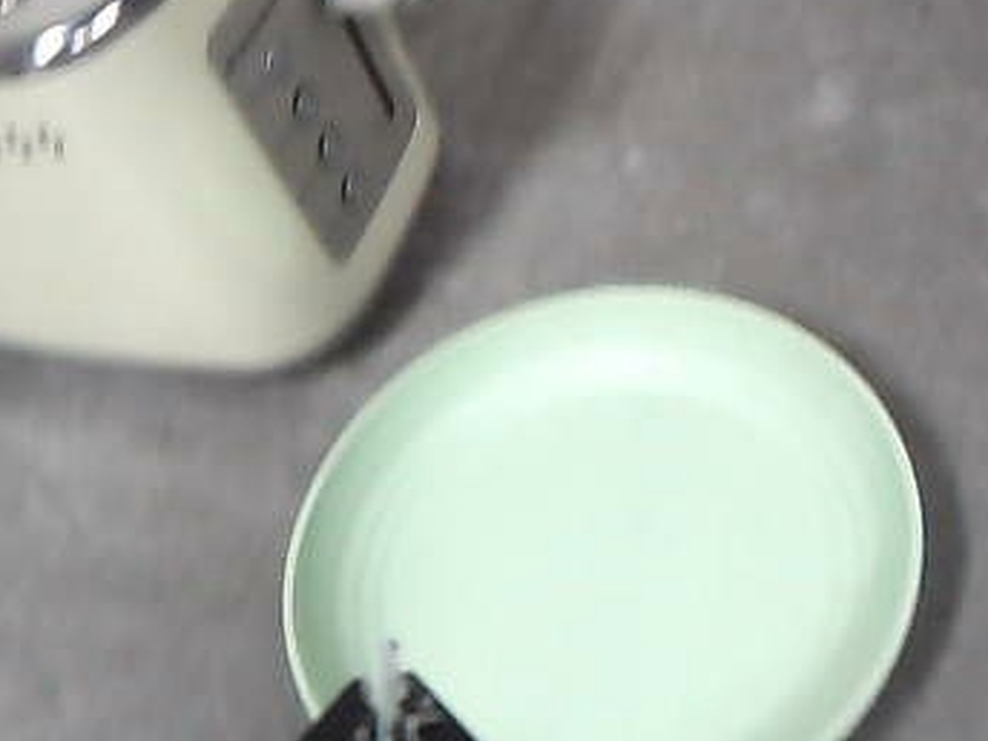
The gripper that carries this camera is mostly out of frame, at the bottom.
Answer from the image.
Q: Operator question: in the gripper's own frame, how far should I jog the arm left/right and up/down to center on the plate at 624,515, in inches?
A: Move 3.1in right and 3.8in down.
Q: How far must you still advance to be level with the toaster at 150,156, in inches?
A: Approx. 11.7in.
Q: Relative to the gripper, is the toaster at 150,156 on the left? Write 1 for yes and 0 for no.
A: 1
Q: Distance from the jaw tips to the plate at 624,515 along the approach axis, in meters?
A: Roughly 0.269m ahead of the tips.
